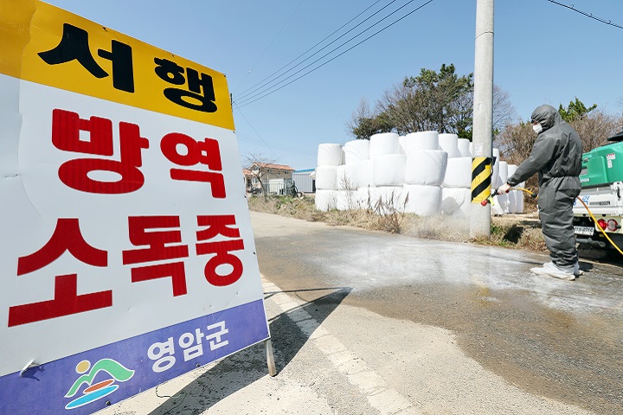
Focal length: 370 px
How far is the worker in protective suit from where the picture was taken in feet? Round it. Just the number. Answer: 11
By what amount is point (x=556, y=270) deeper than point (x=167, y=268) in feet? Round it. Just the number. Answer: 5
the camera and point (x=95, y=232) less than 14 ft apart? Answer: Yes
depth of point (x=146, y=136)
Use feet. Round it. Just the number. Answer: 7
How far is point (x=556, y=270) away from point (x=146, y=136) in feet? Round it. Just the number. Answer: 12
